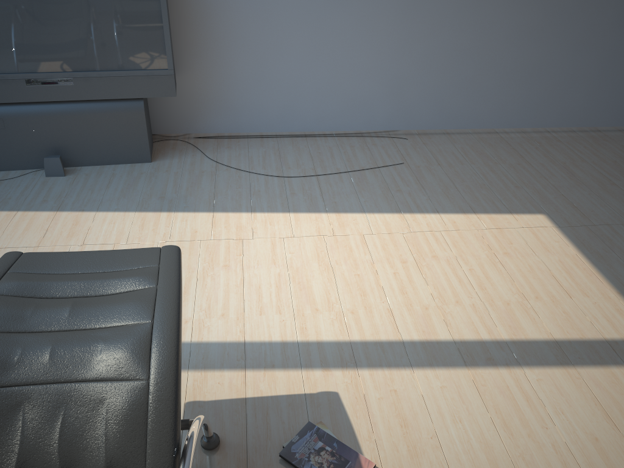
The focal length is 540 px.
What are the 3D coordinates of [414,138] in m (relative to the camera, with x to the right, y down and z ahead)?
(0.89, -0.83, 4.73)

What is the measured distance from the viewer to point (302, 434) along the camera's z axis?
2.10 meters

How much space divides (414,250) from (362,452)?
1451 mm

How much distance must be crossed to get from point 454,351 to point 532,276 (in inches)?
32.8

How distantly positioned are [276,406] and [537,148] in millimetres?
3472

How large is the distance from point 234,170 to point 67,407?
2.81 meters

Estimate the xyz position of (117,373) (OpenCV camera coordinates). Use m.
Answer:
(-0.54, 0.39, 1.49)

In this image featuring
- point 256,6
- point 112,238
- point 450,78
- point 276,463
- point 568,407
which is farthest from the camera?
point 450,78

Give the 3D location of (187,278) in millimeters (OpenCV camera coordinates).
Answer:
(-680, 244, 2948)

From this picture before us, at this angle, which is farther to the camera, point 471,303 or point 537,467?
point 471,303

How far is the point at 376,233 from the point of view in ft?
11.1

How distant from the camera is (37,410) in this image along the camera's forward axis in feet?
4.72

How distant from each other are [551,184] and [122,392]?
3.56 meters

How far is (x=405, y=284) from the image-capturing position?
297 cm

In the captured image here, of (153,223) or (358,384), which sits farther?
(153,223)

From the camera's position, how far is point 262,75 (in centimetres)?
437

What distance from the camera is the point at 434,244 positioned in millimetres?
3311

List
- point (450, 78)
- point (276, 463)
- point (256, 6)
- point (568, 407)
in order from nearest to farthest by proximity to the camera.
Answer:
point (276, 463), point (568, 407), point (256, 6), point (450, 78)

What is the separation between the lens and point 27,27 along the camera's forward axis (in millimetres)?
3549

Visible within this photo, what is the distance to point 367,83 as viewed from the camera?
4.52 metres

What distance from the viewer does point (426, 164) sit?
14.0ft

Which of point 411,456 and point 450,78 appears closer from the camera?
point 411,456

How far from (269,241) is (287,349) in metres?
0.92
